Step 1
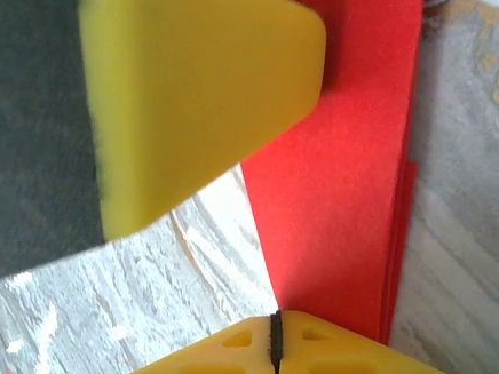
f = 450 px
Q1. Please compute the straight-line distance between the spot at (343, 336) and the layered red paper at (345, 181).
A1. Approximately 2.7 cm

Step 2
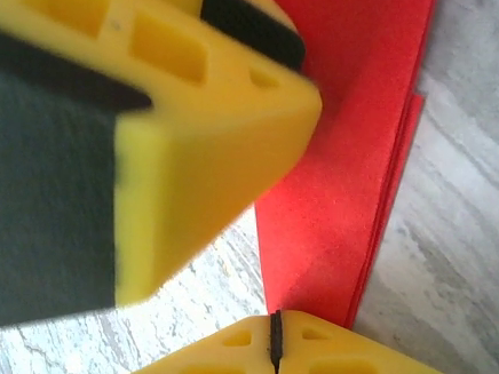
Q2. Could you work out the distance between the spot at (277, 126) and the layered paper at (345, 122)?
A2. Approximately 2.4 cm

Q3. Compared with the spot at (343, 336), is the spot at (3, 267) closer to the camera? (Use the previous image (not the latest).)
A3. Yep

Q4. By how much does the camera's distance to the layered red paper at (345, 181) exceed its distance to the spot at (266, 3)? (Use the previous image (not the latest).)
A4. Approximately 2.4 cm

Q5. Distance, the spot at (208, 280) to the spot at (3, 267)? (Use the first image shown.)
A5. Approximately 6.4 cm

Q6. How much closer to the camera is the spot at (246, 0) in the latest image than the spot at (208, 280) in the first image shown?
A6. 4.1 cm

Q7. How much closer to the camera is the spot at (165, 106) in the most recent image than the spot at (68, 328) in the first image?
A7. 13.5 cm

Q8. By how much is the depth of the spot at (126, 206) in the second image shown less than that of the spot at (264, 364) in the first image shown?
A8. 2.2 cm

